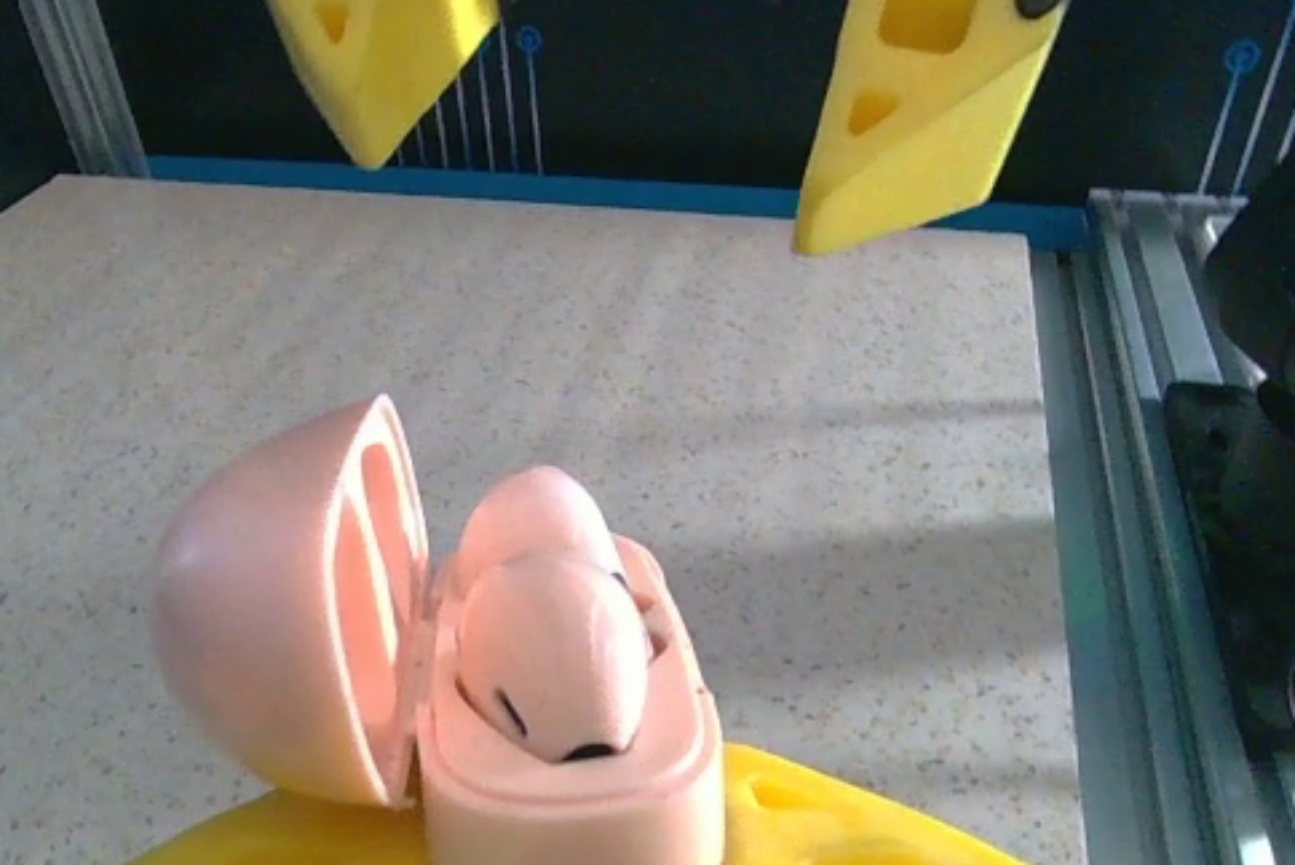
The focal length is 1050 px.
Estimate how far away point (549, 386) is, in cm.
52.9
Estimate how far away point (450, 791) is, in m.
0.063
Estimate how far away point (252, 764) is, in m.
0.065
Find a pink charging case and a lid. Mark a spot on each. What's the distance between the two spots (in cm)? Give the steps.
Pink charging case: pixel (306, 636), depth ≈ 6.0 cm
Lid: pixel (292, 563), depth ≈ 6.2 cm
Difference in the image plane ≈ 0.4 cm
Depth difference = 6.2 - 6.0 = 0.2 cm
Distance = √(difference in the image plane² + depth difference²) = √(0.4² + 0.2²) = 0.4 cm
